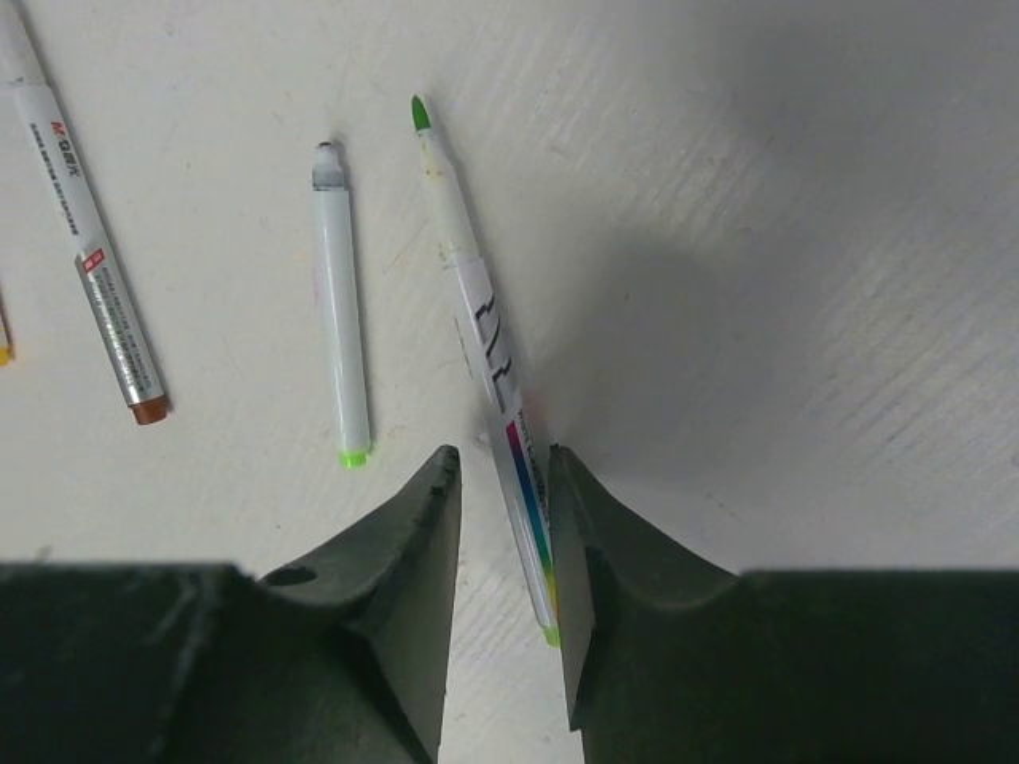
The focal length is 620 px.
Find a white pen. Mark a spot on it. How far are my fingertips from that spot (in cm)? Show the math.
Where the fingertips would meet: pixel (505, 459), depth: about 14.9 cm
White pen: pixel (335, 234), depth: about 14.8 cm
Ahead = object depth - fingertip depth = 14.8 - 14.9 = -0.1 cm
Right of the fingertips: about -4.1 cm
Down from the fingertips: about -5.4 cm
Straight-line distance = sqrt(ahead^2 + right^2 + down^2) = sqrt((-0.1)^2 + (-4.1)^2 + (-5.4)^2) = 6.8 cm
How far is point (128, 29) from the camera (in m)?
0.159
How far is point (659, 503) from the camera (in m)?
0.145
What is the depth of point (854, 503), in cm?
12.9
